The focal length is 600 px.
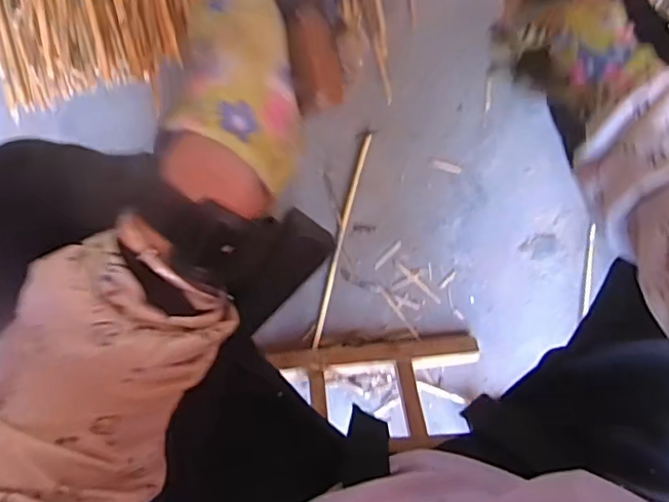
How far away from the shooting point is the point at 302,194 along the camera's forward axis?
2.444ft

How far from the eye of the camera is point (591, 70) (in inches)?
16.06

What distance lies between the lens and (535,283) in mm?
798

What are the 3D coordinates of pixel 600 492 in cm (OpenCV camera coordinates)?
(12.9, 11.7, 29.3)

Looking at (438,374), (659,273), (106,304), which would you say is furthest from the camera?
(438,374)

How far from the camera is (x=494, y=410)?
0.52 meters

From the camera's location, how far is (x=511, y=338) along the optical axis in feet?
2.64

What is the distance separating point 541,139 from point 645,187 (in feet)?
1.36

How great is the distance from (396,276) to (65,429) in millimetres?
560

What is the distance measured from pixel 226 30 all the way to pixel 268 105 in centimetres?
3.6

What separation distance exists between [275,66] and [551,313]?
0.64m

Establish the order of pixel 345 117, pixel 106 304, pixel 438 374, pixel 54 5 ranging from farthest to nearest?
pixel 438 374 → pixel 345 117 → pixel 54 5 → pixel 106 304

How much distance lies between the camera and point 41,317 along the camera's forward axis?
0.27m

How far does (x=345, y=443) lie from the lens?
40.4 cm

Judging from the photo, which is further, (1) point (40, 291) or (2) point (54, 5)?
(2) point (54, 5)

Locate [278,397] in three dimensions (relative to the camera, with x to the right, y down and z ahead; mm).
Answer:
(-37, 98, 403)

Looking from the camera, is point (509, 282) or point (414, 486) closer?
point (414, 486)

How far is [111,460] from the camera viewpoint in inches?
11.05

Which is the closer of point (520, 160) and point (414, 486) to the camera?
point (414, 486)

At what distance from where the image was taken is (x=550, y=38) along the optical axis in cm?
43.3

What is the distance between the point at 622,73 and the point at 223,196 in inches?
11.23

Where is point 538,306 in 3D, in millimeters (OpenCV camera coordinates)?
(271, 73, 798)

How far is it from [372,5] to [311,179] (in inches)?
8.71
